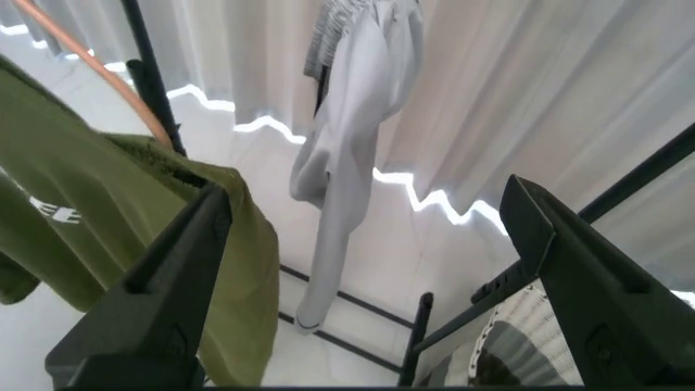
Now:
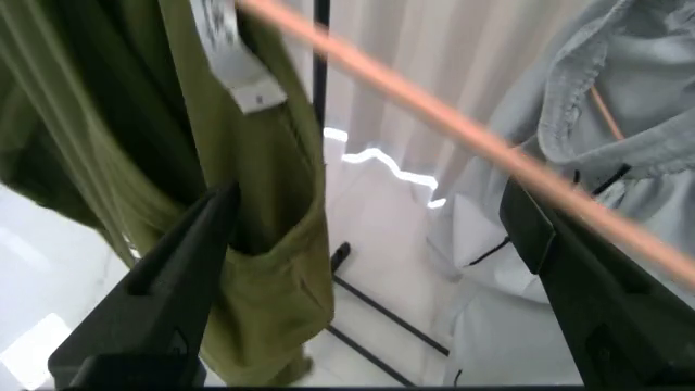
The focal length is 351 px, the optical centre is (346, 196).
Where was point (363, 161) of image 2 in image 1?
[255, 129]
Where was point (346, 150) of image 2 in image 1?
[237, 120]
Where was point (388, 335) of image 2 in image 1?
[288, 286]
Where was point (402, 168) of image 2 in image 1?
[293, 133]
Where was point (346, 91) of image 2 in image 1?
[225, 60]
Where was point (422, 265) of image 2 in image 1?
[318, 220]
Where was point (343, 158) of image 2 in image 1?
[235, 128]
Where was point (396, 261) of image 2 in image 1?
[293, 219]
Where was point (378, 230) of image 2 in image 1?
[274, 194]
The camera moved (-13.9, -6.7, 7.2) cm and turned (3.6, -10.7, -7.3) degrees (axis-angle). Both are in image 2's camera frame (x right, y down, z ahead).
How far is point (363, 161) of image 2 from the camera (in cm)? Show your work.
In image 1: (255, 129)
Lens distortion: small
With the camera's turn undone = (255, 129) rotated by (-3.6, 10.7, 7.3) degrees = (330, 147)
Disparity in x = 330 − 363 = -33 px
Pixels from centre = 330 − 346 = -16 px
Depth = (focal length × move right − pixels from centre × move ahead) ÷ disparity = (351 × (-13.9) − (-16) × 7.2) ÷ (-33) = (-4878.9 − (-115.2)) ÷ (-33) = -4763.7 ÷ (-33) = 144.4 cm
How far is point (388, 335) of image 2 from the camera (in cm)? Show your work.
In image 1: (288, 286)
Lens distortion: small
With the camera's turn undone = (288, 286) rotated by (-3.6, 10.7, 7.3) degrees = (341, 304)
Disparity in x = 341 − 388 = -47 px
Pixels from centre = 341 − 346 = -5 px
Depth = (focal length × move right − pixels from centre × move ahead) ÷ disparity = (351 × (-13.9) − (-5) × 7.2) ÷ (-47) = (-4878.9 − (-36)) ÷ (-47) = -4842.9 ÷ (-47) = 103.0 cm
